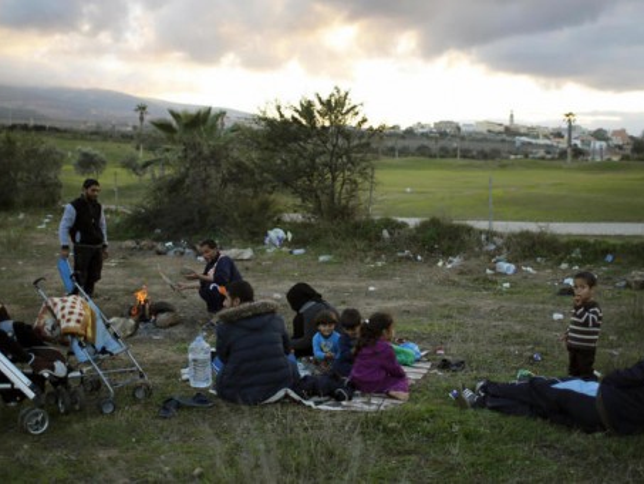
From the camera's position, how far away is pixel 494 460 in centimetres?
490

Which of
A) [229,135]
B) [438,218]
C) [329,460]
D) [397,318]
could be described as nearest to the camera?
[329,460]

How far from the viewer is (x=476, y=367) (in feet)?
24.0

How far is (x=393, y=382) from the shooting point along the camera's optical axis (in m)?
6.36

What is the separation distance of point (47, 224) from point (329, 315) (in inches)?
627

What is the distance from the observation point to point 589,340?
6.49m

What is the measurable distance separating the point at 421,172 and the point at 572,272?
107ft

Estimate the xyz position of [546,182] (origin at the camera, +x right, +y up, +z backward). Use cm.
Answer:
(1080, 284, -3414)

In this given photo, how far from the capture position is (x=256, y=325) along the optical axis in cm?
603

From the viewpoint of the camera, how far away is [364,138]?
681 inches

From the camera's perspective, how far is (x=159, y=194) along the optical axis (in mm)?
18714

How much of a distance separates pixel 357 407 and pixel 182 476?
70.0 inches

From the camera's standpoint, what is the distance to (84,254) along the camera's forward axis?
943cm

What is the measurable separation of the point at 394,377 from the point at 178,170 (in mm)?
13525

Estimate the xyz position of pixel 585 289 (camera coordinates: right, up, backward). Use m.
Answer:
(2.39, -0.43, -6.44)

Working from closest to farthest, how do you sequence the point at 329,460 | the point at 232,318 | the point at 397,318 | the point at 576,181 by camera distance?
the point at 329,460 < the point at 232,318 < the point at 397,318 < the point at 576,181

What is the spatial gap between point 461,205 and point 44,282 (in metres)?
15.8

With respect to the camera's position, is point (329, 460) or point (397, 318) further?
point (397, 318)

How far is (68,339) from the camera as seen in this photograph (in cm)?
605

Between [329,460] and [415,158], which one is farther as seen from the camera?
[415,158]

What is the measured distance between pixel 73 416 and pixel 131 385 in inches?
34.0

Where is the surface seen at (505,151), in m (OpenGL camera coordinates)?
(19.60, 9.65, -75.83)

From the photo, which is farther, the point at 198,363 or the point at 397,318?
the point at 397,318
